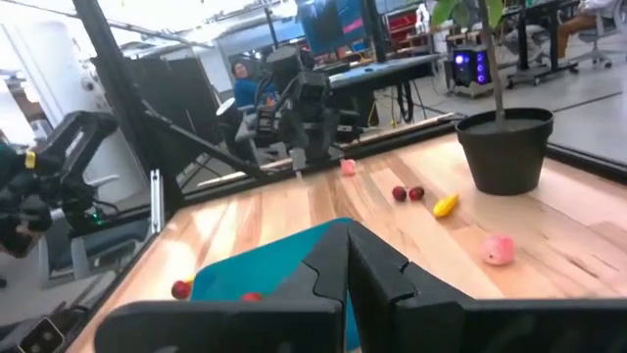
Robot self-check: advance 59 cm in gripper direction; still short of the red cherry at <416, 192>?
Nope

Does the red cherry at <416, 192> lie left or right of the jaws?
Right

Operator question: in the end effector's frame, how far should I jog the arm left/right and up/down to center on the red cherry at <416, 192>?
14.9 cm to the right and 14.2 cm down

